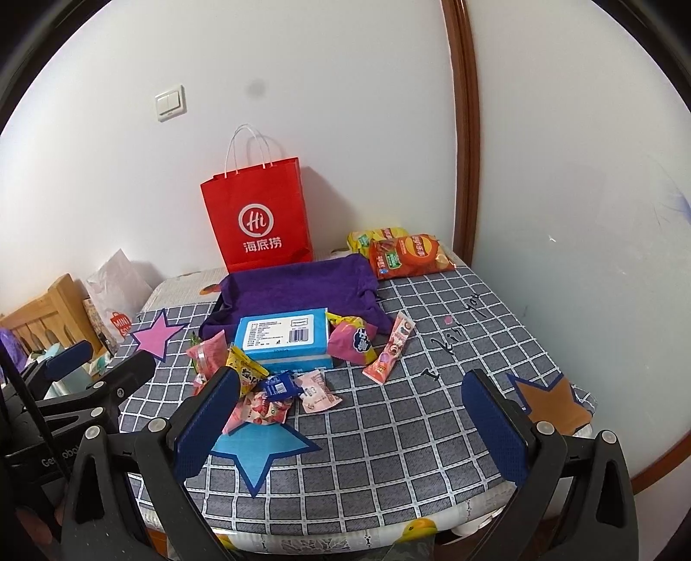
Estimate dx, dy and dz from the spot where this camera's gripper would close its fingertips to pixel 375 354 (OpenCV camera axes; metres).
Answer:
(0.037, 0.058, 0.277)

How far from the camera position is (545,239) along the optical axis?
1.533 ft

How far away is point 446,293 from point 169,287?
2.492 feet

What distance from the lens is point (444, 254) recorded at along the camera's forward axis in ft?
1.99

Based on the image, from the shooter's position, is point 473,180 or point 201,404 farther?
point 473,180

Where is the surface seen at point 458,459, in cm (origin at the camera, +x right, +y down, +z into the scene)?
(13.3, 20.5, 26.2)

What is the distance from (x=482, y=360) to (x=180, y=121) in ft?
2.87

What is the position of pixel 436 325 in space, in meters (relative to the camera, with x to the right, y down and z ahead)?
(0.157, 0.058, 0.467)

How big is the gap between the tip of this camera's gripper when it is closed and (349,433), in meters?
0.23

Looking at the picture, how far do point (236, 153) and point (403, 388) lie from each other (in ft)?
2.17

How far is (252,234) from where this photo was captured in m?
0.59

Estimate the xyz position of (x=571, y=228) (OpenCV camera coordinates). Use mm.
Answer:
(438, -130, 382)

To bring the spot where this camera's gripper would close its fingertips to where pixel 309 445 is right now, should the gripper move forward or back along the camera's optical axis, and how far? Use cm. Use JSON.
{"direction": "forward", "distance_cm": 17.1}

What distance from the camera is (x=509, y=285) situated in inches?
25.07

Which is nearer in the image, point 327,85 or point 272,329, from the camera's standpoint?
point 272,329

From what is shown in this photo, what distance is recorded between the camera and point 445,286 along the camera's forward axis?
569 mm

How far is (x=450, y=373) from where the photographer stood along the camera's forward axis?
0.38 meters

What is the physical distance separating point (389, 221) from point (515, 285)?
40.9 cm

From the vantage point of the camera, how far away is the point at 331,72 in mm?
496

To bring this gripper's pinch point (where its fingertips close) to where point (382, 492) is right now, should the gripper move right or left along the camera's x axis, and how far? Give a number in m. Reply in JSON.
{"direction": "right", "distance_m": 0.035}

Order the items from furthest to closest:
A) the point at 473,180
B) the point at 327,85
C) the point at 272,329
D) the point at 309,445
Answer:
the point at 473,180 > the point at 327,85 > the point at 272,329 > the point at 309,445

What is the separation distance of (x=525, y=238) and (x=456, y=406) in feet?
1.49

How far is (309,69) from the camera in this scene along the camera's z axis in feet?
1.58

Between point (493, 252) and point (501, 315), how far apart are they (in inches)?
11.69

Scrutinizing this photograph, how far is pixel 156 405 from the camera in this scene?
34.2 cm

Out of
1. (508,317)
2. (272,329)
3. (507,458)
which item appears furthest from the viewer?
(508,317)

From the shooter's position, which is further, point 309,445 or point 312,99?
point 312,99
